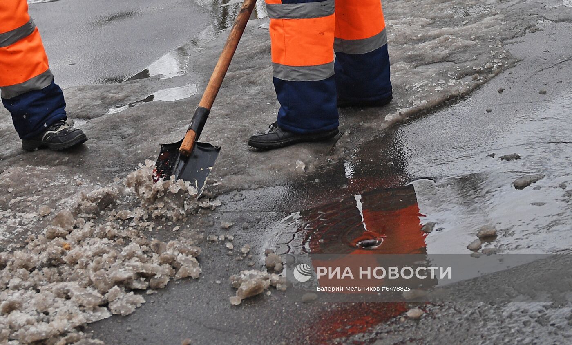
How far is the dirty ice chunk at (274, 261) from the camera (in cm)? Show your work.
Edge pixels: (274, 253), (274, 272)
Actual span ≈ 6.3 cm
Span in pixels = 272 − 253 = 19 px
Focal length ≈ 2190 px
Depth = focal length × actual span ÷ span in pixels = 2190 × 6.3 ÷ 19 = 726.2 cm
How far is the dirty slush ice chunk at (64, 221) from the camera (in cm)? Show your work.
Edge pixels: (54, 216), (74, 224)
Actual span ≈ 7.1 cm
Span in pixels = √((74 − 54)² + (224 − 216)²) = 22 px
Depth = focal length × actual span ÷ span in pixels = 2190 × 7.1 ÷ 22 = 706.8 cm
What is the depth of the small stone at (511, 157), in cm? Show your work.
Edge pixels: (499, 159), (520, 155)
Actual span ≈ 7.1 cm
Span in pixels = √((520 − 499)² + (159 − 155)²) = 21 px
Depth = focal length × actual span ÷ span in pixels = 2190 × 7.1 ÷ 21 = 740.4 cm
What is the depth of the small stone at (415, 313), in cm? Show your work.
Edge pixels: (405, 313), (424, 313)
Actual span ≈ 5.8 cm
Span in pixels = 424 − 405 = 19 px
Depth = focal length × actual span ÷ span in pixels = 2190 × 5.8 ÷ 19 = 668.5 cm
